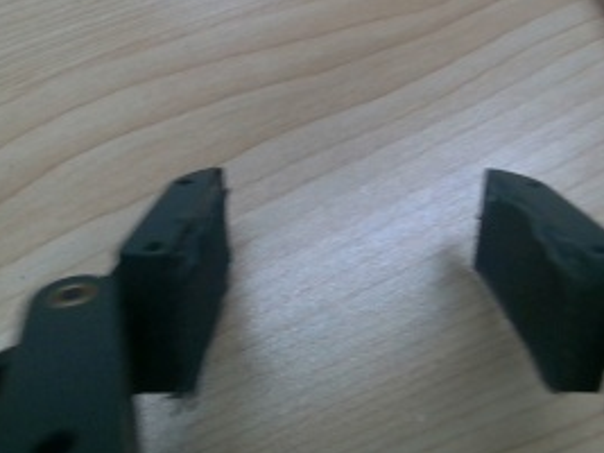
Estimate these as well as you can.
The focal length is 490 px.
The point at <415, 202> — depth (millimetres)?
about 117 mm
How far away does the point at <191, 211> sit from the point where this was shot (millimetres)?
about 81 mm
distance camera the point at <96, 82>
Give it in millimetres.
about 133 mm
